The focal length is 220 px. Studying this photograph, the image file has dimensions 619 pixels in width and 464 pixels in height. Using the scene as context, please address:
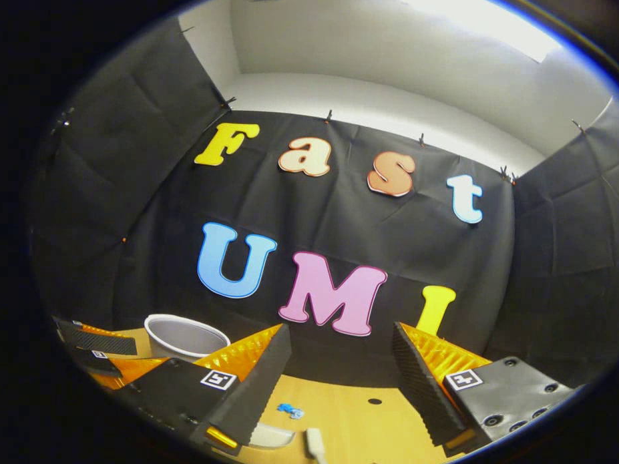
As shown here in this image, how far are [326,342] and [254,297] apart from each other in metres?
0.370

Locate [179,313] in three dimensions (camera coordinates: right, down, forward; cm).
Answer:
(-67.2, 44.9, 85.7)

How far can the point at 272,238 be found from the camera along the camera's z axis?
3.020ft

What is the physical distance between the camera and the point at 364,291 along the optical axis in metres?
0.803

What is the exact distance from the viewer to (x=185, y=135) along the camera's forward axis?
1009 millimetres

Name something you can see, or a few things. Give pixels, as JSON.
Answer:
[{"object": "bin", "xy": [185, 336]}]

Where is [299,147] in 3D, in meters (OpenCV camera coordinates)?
(-0.065, -0.508, 1.055)

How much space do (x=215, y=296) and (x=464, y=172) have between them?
1.479m

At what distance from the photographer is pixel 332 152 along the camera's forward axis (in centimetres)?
102.1

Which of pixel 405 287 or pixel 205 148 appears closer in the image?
pixel 405 287

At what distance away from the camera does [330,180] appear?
96.5cm

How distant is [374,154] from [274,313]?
0.987 meters

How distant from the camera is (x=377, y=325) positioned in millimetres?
757

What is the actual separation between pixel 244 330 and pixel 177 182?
3.225 ft

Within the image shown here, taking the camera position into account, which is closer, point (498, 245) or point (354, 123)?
point (498, 245)

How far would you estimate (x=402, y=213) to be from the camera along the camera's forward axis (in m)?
0.884

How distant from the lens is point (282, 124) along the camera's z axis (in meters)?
1.132
